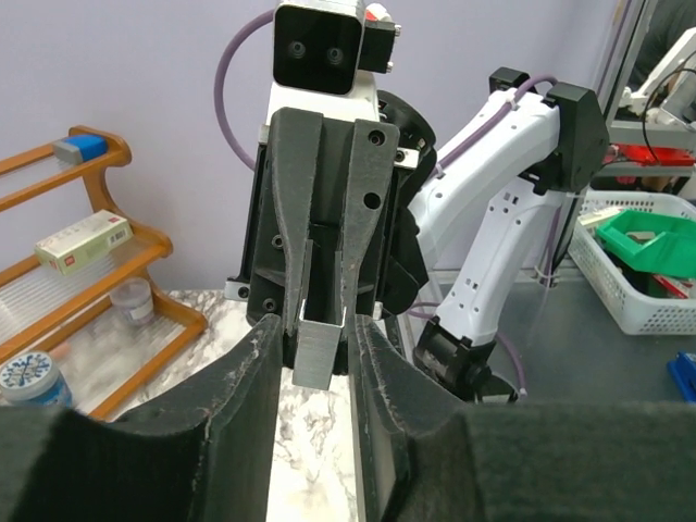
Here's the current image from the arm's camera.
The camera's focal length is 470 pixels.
From the camera's viewpoint, is the spot at pixel (x=339, y=411) closer in than the spot at pixel (x=651, y=204)? (yes/no)
Answer: Yes
What's the range from the camera to the spot at pixel (x=467, y=61)?
Answer: 691 mm
How far does the spot at pixel (x=109, y=39) sit from the spot at pixel (x=619, y=231)?
Answer: 924 mm
